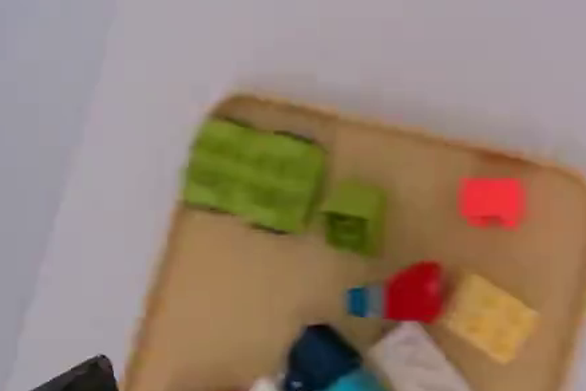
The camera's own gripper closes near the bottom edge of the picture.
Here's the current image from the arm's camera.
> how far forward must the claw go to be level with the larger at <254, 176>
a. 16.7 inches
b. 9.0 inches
b. 9.0 inches
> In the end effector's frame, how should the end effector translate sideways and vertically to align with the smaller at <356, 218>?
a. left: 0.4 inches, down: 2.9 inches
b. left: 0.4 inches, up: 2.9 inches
a. left: 0.4 inches, down: 2.9 inches
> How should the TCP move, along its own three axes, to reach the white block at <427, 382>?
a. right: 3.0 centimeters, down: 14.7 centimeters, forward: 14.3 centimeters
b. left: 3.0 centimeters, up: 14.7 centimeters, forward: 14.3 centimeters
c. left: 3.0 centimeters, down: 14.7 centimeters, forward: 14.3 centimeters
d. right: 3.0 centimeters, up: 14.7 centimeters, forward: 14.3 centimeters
a. right: 3.0 centimeters, down: 14.7 centimeters, forward: 14.3 centimeters
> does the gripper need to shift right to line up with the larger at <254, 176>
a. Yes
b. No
b. No
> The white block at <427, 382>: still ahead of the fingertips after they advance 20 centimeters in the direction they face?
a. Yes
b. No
b. No
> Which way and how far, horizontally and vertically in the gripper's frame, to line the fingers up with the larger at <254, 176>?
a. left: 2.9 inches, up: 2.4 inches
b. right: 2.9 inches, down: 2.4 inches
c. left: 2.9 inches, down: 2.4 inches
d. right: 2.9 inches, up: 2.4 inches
c. left: 2.9 inches, down: 2.4 inches
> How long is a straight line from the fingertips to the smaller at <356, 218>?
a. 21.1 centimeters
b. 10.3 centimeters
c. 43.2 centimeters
a. 21.1 centimeters
